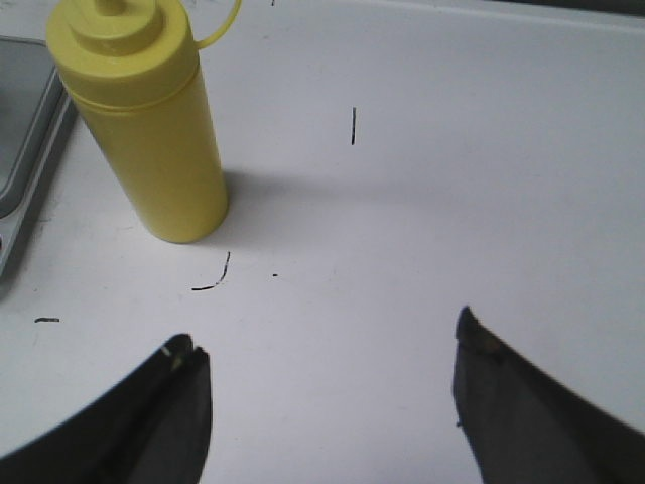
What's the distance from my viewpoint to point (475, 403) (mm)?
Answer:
About 102 mm.
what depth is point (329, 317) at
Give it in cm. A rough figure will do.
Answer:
About 34 cm.
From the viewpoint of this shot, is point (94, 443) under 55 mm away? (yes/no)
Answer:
No.
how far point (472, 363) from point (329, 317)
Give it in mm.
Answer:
About 239 mm.
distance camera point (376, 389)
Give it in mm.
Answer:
About 318 mm.
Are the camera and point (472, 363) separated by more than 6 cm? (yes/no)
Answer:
Yes.
